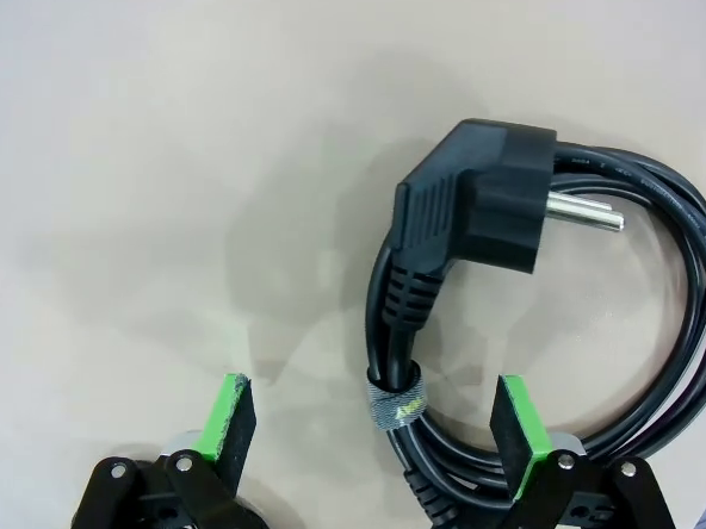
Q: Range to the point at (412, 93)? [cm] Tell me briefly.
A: The point at (412, 93) appears at a camera distance of 11.9 centimetres.
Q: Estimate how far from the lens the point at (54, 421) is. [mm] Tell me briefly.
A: Seen from the camera, the point at (54, 421) lies at a depth of 173 millimetres.
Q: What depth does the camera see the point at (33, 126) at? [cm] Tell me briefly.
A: The z-distance from the camera to the point at (33, 126) is 12.5 centimetres.
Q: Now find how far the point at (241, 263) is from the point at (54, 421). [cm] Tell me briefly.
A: The distance from the point at (54, 421) to the point at (241, 263) is 14.5 centimetres.
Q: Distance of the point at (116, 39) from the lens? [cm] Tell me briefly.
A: Looking through the camera, the point at (116, 39) is about 11.5 centimetres away.
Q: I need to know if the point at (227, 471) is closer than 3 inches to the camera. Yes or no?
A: no
